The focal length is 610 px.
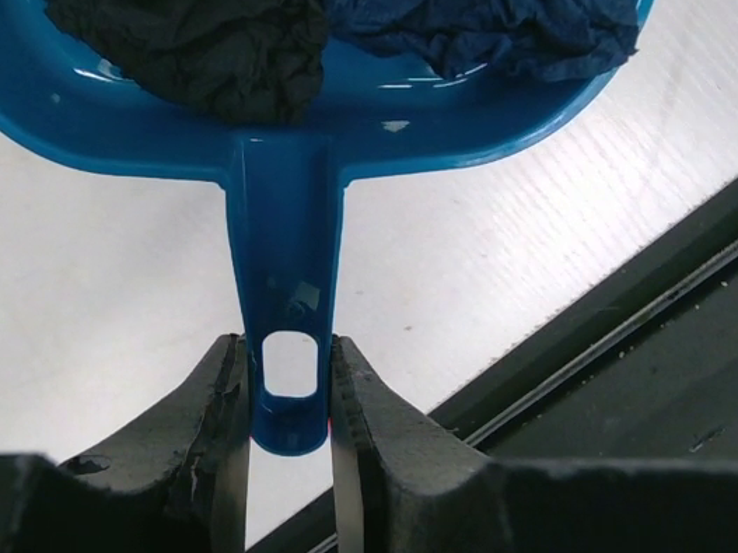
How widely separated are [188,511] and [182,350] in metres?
0.243

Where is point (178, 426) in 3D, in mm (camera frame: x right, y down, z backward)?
(-27, 22, -84)

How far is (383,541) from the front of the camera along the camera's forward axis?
65mm

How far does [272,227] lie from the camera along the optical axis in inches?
4.30

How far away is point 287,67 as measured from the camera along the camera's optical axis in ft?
0.318

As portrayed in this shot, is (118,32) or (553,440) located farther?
(553,440)

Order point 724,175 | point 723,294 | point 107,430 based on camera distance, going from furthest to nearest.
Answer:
point 107,430, point 723,294, point 724,175

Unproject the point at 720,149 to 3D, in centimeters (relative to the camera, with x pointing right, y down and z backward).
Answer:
(14.4, -5.2, -26.4)

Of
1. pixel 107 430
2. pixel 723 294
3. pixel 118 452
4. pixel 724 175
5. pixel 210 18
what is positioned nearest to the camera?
pixel 118 452

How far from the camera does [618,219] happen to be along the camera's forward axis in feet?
0.898

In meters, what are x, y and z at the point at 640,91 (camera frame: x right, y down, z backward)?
(0.110, -0.075, -0.257)

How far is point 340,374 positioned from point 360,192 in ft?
0.547

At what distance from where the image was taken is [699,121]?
260mm

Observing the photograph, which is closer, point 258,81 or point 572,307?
point 258,81

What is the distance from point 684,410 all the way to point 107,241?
0.946ft

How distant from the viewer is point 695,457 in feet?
1.030

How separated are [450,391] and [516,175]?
0.108 m

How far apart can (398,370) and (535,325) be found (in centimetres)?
6.7

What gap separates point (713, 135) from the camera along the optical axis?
26.2cm

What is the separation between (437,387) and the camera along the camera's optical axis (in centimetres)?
30.1

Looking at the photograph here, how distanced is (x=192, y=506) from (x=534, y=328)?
243mm

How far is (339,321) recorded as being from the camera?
0.290m

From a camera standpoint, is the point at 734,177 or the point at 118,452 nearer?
the point at 118,452
